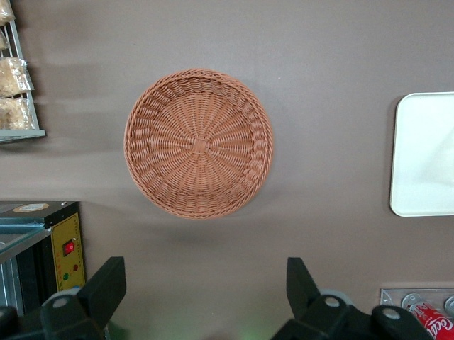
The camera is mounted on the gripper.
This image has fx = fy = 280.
- How close are the fingertips to the basket @ (199, 144), distance-wise? Report lengths in cm. Leave out the unit.
= 43.4
